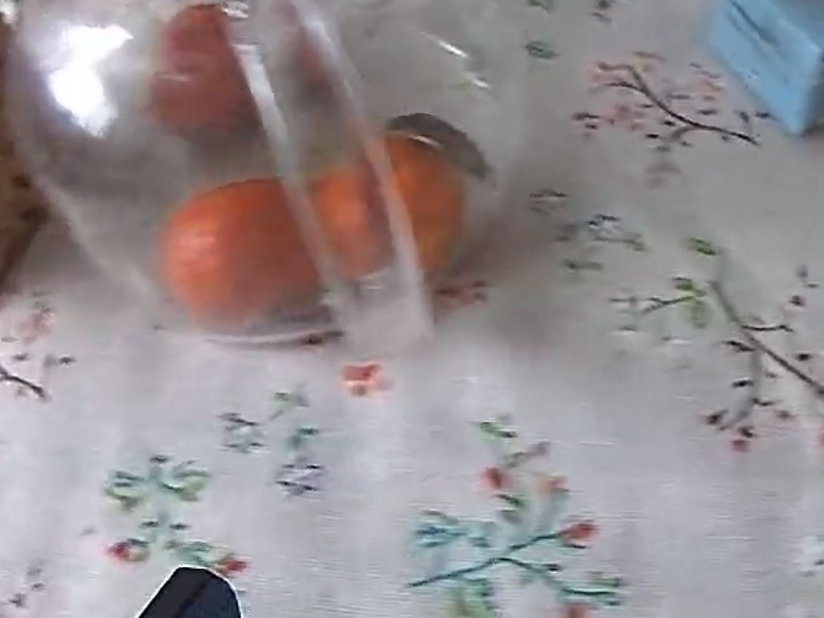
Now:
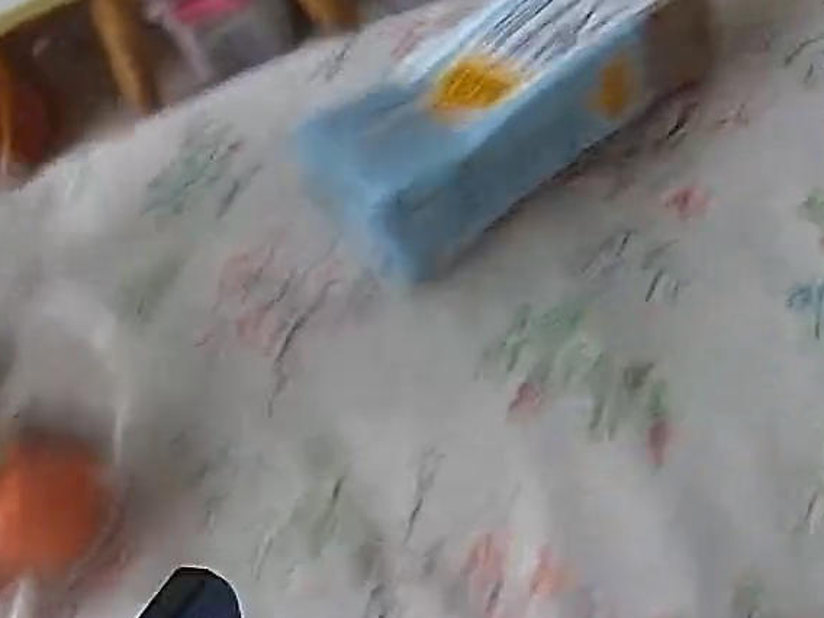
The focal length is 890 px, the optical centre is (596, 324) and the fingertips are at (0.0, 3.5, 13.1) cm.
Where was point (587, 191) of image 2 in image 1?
out of view
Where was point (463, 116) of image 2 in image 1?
out of view
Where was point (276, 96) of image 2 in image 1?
out of view
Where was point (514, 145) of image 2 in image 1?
out of view
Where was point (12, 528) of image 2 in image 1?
[380, 217]
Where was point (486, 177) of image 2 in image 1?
out of view
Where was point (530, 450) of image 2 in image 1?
out of view
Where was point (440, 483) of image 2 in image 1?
[811, 300]
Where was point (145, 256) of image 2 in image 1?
[509, 28]
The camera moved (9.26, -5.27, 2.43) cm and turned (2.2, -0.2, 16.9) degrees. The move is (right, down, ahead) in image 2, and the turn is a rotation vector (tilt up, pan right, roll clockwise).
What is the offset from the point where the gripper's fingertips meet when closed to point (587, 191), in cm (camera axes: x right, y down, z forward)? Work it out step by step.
In image 1: out of view, so can't triangulate
Depth by eye: about 25.4 cm
Right of the camera = (x - centre x) * depth / focal length = (587 - 596) * 25.4 / 890 = -0.3 cm
Down from the camera = (y - centre y) * depth / focal length = (191 - 324) * 25.4 / 890 = -3.8 cm
Offset = (right, down, depth) - fingertips = (-0.3, -3.8, 25.4) - (0.0, 3.5, 13.1) = (-0.3, -7.3, 12.3) cm
If I closed now, would that point be between the fingertips? no
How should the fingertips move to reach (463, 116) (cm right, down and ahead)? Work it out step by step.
In image 1: out of view, so can't triangulate
Depth by eye: about 22.7 cm
Right of the camera: about -3.5 cm
Down from the camera: about -5.5 cm
Offset = (right, down, depth) - fingertips = (-3.5, -5.5, 22.7) - (0.0, 3.5, 13.1) = (-3.5, -9.0, 9.6) cm
If I closed now, would that point be between the fingertips? no
